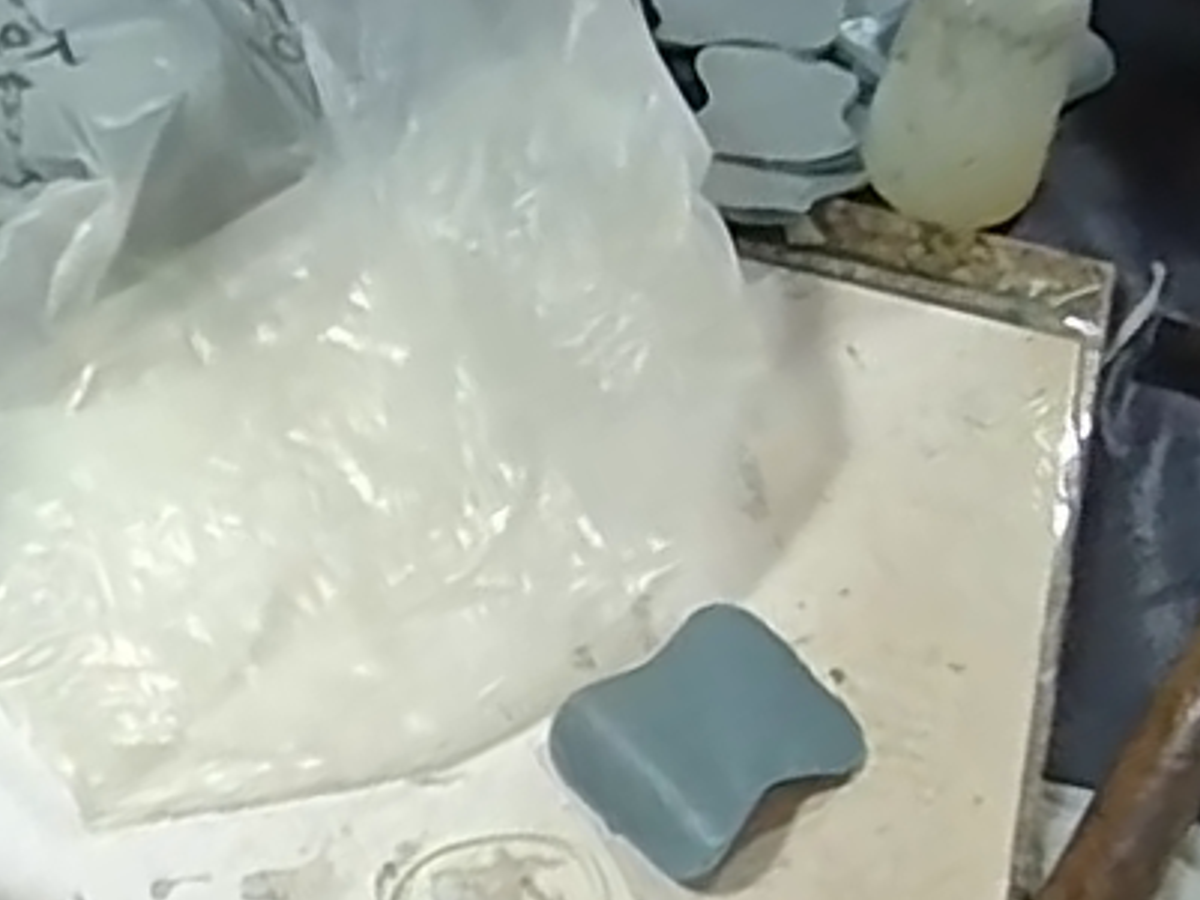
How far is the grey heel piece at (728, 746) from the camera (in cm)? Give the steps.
Edges: (599, 821), (807, 666)
Real span ≈ 6.9 cm
Apparent span = √((807 − 599)² + (821 − 666)²) = 259 px
Focal length ≈ 1660 px
Depth = focal length × real span ÷ apparent span = 1660 × 6.9 ÷ 259 = 44.2 cm
